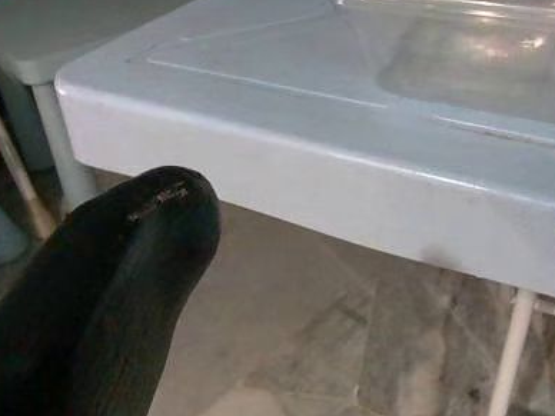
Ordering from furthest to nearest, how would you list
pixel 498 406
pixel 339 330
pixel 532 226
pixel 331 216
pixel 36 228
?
pixel 36 228, pixel 339 330, pixel 498 406, pixel 331 216, pixel 532 226

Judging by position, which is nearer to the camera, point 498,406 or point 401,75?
point 401,75

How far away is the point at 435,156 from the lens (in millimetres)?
203

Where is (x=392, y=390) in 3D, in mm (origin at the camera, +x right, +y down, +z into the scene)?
(184, 291, 939)

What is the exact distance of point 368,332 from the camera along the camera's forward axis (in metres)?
1.03

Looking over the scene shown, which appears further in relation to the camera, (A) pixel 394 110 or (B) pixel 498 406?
(B) pixel 498 406

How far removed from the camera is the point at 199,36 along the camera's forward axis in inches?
12.47

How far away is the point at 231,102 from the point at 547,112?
12.9 centimetres

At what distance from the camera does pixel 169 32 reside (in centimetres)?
32.8

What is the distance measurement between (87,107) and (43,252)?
0.701 feet

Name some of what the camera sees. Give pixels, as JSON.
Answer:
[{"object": "clear plastic lidded container", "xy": [505, 0]}]

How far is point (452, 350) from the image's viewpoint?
97.3 cm

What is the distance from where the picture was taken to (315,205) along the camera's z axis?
227 millimetres

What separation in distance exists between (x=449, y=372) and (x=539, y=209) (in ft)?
2.74

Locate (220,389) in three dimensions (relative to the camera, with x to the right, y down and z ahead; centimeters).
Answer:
(-8.9, 29.4, 99.5)

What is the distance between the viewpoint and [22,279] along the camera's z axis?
0.07 m

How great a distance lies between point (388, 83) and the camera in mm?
241

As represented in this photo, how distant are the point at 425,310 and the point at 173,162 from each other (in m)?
0.87
